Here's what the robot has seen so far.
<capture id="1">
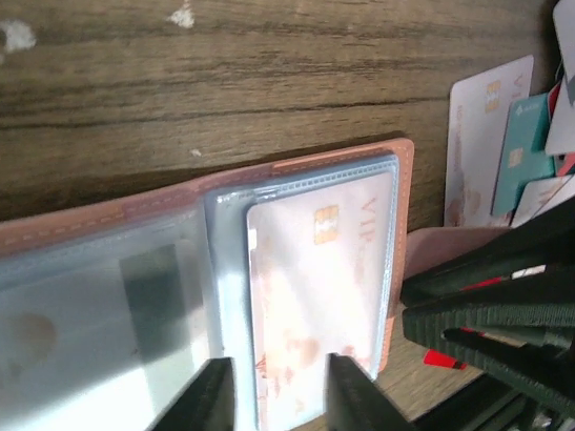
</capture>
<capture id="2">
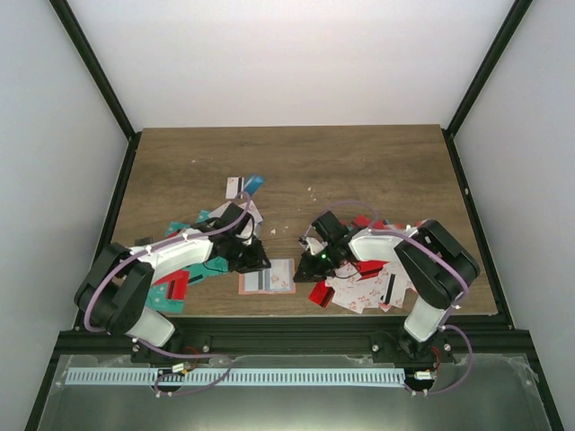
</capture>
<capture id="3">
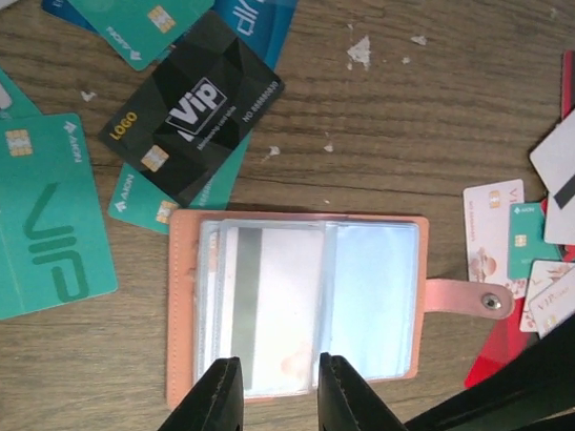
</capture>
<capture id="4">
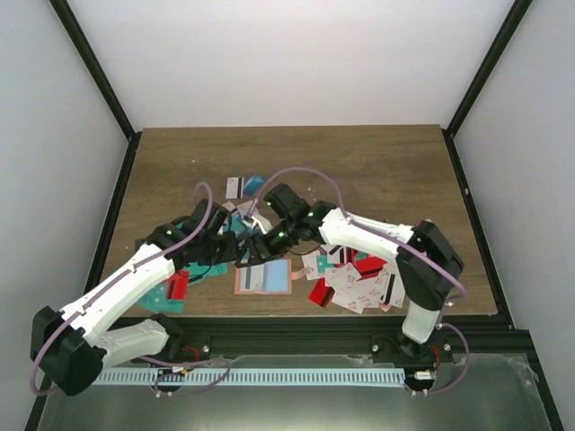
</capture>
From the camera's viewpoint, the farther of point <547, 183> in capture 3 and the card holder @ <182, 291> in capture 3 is point <547, 183> in capture 3.
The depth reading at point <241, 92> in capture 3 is 21.5cm.
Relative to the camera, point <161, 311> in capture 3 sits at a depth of 20.7cm.
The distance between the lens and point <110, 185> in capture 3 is 19.5cm.
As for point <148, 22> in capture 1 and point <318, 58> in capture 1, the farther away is point <318, 58> in capture 1.
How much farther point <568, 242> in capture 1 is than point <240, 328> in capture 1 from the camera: 3.0cm.
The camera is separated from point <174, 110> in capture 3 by 20.3cm.
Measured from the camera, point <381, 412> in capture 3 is 6.4cm away.
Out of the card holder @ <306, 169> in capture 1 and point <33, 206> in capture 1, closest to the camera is point <33, 206> in capture 1.
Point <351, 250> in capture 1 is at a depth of 13.6cm.
